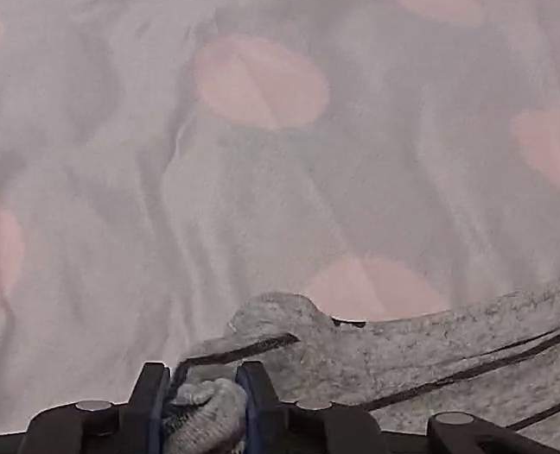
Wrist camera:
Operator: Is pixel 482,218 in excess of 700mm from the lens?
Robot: no
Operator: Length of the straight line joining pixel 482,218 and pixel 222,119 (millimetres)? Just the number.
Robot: 132
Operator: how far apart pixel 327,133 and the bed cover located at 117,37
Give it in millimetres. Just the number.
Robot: 125
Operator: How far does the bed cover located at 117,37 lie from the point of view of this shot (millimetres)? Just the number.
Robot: 332
